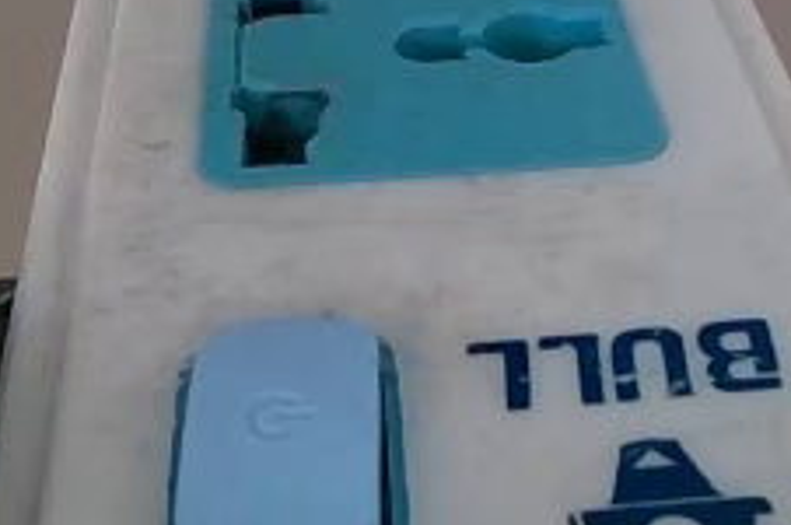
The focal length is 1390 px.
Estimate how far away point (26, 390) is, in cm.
8.1
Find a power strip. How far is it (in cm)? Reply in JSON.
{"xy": [428, 89], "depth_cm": 10.1}
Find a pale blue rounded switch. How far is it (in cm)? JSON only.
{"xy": [281, 449], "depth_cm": 7.3}
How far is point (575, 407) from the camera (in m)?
0.078
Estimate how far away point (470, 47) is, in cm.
10.5
